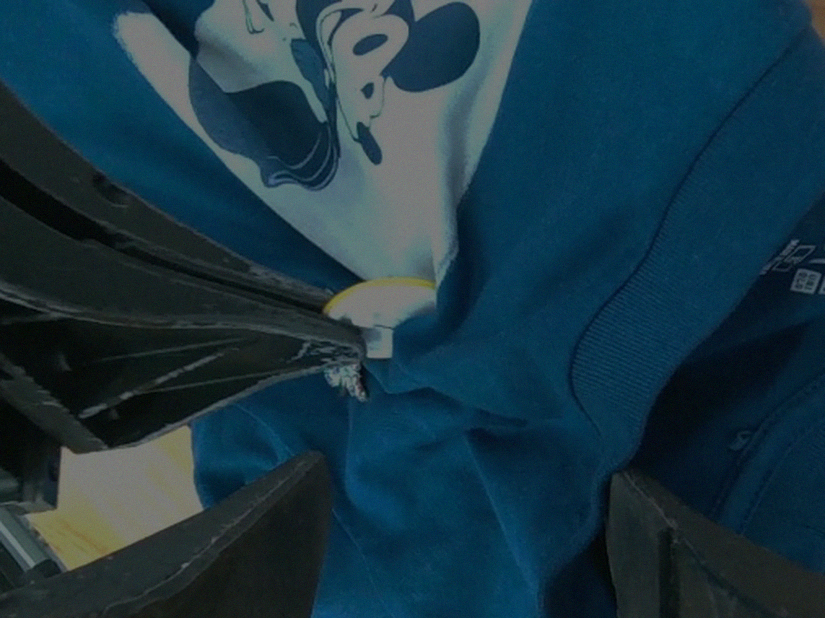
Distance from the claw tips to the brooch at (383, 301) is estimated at 7 centimeters.
